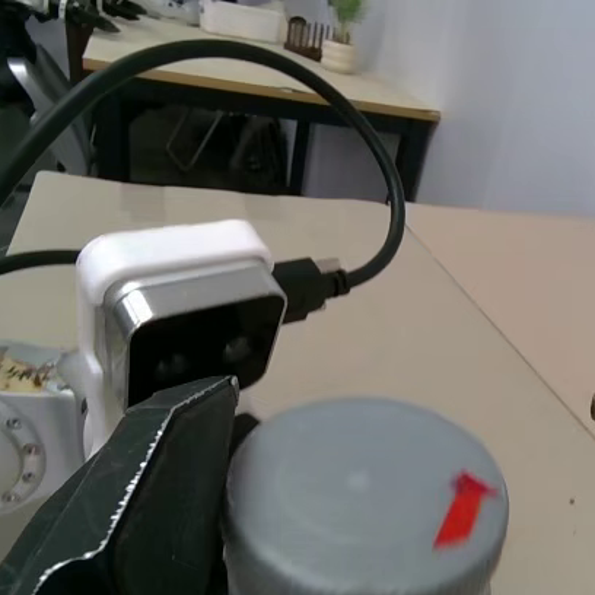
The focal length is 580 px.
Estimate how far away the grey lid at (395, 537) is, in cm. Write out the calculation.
Physical size ≈ 4.2 cm
Edges: (226, 503), (499, 558)
Size in the image = √((499 − 226)² + (558 − 503)²) = 278 px
Distance = focal length × physical size / size in the image = 580 × 4.2 / 278 = 8.8 cm
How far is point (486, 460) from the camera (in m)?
0.097
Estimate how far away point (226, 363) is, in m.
0.152
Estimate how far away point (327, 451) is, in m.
0.090
